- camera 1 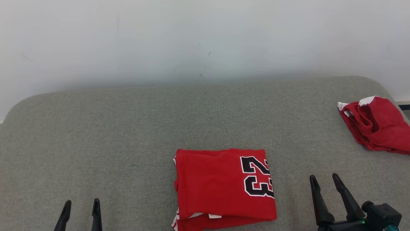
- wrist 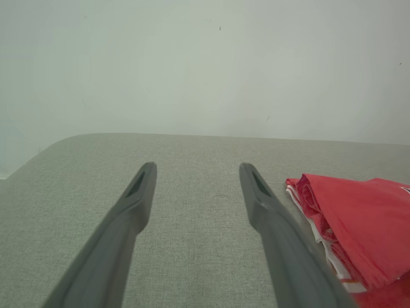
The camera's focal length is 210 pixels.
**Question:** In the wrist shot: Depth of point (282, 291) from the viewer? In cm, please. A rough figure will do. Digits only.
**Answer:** 6

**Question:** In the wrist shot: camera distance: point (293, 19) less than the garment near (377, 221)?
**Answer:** nope

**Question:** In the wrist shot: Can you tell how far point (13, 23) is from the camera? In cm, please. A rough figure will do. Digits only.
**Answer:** 51

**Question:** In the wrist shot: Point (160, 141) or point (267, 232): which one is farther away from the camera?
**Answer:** point (160, 141)

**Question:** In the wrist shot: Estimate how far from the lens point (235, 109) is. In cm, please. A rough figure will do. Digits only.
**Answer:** 67

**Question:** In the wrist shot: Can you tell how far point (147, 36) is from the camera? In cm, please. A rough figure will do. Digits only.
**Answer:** 56

